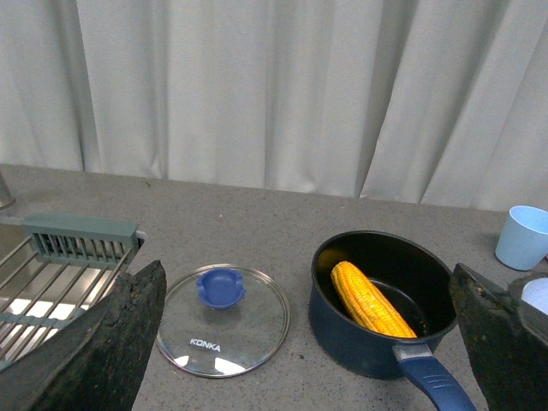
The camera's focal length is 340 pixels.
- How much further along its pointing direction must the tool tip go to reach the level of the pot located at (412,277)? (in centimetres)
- about 26.9cm
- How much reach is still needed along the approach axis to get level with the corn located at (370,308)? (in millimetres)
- about 194mm
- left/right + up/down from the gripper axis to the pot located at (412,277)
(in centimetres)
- right: 17.5cm, down: 23.6cm
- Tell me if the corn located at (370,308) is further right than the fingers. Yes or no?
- yes
